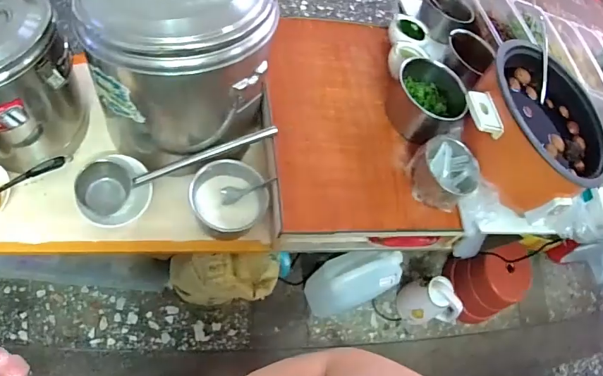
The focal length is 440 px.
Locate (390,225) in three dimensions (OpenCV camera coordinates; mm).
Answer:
(187, 74, 889)

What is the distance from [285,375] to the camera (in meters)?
0.361

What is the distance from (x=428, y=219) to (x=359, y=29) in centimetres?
52.1

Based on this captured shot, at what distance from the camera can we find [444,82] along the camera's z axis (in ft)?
3.319

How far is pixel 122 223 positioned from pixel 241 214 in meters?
0.263

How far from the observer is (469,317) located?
166.5cm

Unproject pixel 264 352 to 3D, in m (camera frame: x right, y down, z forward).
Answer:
(-0.116, 0.573, 1.443)

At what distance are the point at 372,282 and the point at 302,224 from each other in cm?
56.2

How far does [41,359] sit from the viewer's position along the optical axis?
119.8cm

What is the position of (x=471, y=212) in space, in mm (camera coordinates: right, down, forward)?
(377, 42, 903)

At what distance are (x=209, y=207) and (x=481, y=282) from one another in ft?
3.673

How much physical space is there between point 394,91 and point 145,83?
0.595 m

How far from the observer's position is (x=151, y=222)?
90.6 centimetres

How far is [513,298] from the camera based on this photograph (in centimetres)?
157.4

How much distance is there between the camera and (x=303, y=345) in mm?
1481

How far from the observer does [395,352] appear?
58.36 inches

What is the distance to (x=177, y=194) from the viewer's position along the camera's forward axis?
0.908m

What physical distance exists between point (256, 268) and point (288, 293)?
1.704 ft
